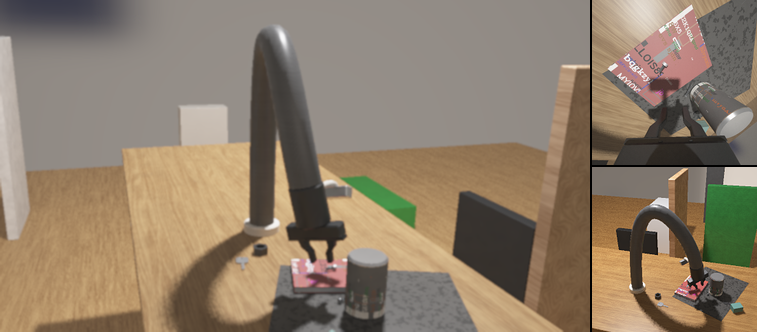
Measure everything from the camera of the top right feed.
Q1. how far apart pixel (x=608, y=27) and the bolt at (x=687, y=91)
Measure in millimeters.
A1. 203 mm

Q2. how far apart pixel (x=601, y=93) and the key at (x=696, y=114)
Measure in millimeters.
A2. 278 mm

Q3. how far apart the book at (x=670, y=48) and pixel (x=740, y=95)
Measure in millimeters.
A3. 331 mm

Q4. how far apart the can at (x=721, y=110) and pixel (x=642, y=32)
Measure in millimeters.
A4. 193 mm

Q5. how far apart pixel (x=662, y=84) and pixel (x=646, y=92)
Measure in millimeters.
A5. 41 mm

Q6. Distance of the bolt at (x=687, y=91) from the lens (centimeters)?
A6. 19.4 cm

